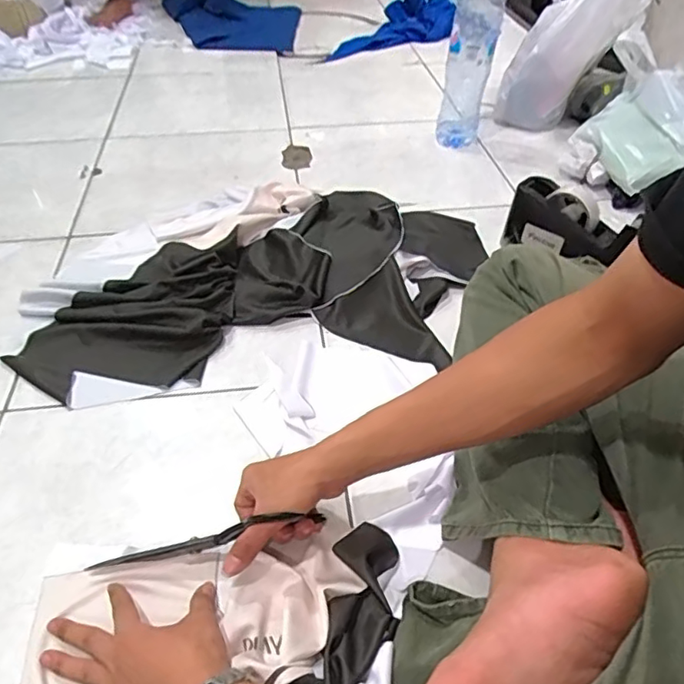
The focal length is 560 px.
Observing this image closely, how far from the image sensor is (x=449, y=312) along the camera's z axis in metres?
0.80

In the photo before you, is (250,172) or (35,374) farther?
(250,172)

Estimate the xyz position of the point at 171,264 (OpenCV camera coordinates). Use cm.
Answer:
(-24.7, -10.9, 83.0)

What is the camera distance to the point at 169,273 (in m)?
0.81

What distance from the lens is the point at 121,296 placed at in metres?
0.80

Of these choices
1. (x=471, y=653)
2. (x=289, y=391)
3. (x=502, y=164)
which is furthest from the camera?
(x=502, y=164)

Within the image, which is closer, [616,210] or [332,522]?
[332,522]

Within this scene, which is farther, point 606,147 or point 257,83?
point 257,83

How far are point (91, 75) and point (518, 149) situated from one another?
1.12 meters

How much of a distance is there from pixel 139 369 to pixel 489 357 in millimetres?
454

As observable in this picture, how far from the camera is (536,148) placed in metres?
1.19

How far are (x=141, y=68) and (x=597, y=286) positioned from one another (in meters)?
1.50

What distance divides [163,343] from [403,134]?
2.494 ft

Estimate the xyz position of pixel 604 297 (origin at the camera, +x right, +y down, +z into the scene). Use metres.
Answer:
(0.190, -0.031, 0.415)

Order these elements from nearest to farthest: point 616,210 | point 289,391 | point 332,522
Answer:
point 332,522
point 289,391
point 616,210

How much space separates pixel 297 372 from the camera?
2.297 ft

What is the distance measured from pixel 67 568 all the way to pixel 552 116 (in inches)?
48.32

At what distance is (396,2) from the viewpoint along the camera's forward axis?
186.2cm

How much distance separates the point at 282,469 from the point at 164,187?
2.536 ft

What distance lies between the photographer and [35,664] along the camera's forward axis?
451 mm

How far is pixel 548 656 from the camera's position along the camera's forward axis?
1.151ft

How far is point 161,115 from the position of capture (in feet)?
4.39

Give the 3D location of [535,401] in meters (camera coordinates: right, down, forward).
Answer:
(0.150, 0.047, 0.438)
